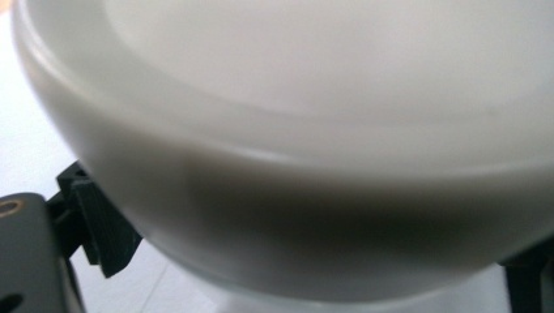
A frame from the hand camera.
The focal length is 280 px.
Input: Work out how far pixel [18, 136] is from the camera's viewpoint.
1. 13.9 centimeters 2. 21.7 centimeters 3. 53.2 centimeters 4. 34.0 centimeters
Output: 2
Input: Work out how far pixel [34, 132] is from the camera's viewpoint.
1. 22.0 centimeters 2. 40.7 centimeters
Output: 1
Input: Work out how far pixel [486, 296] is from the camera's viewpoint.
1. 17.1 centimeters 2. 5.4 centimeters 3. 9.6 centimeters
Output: 1
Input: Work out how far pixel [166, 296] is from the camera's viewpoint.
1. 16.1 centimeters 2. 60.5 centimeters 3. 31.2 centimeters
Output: 1
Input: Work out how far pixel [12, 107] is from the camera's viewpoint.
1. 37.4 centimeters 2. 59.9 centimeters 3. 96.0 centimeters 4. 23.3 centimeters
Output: 4
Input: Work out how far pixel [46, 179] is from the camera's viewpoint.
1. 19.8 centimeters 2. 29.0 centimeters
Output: 1
